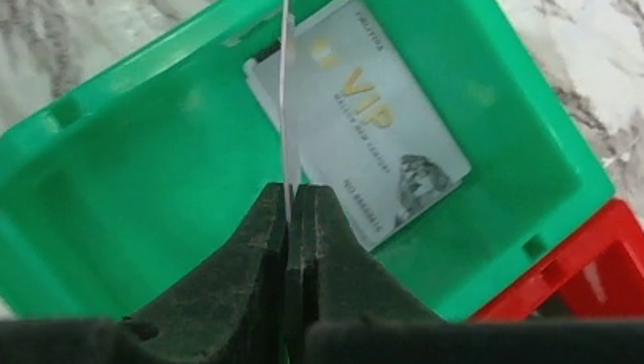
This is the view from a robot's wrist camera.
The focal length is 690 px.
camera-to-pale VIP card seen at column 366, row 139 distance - 27.7cm
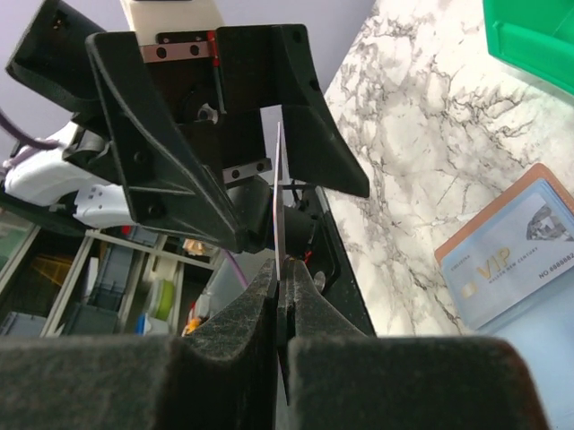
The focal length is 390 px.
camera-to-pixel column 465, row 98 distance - 34.1cm
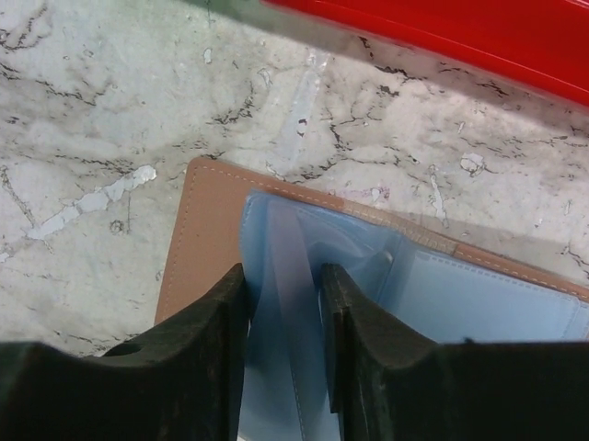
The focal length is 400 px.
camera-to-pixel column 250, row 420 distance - 15.1cm
